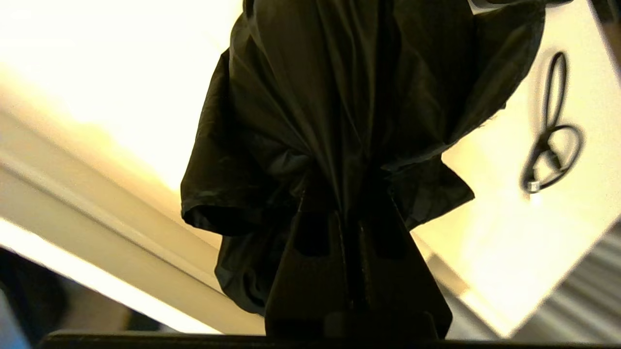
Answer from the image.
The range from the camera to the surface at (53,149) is 310 millimeters.
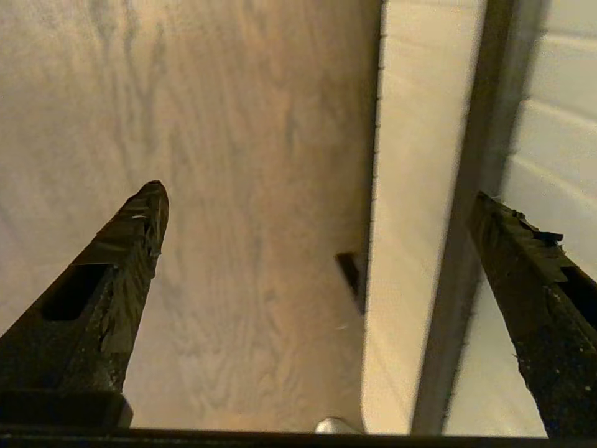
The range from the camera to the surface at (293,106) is 406 millimeters.
